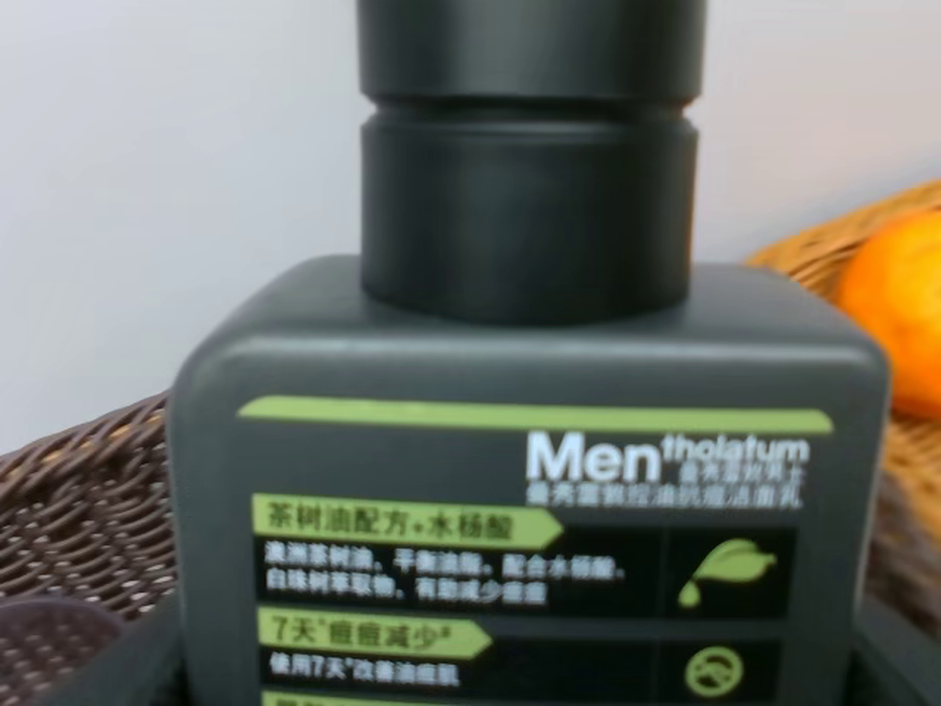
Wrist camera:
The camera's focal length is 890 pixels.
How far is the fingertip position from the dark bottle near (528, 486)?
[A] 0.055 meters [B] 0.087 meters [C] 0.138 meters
A

